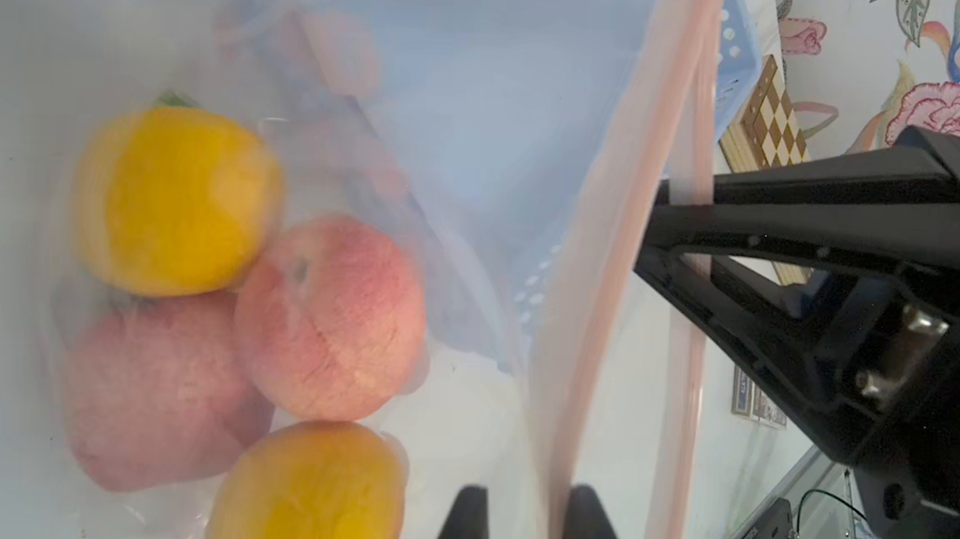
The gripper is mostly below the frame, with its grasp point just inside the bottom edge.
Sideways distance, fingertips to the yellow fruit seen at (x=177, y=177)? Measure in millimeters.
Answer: 97 millimetres to the left, approximately.
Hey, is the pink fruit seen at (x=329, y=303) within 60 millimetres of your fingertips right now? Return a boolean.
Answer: False
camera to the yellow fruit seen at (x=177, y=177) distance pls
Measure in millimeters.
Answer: Its depth is about 158 millimetres.
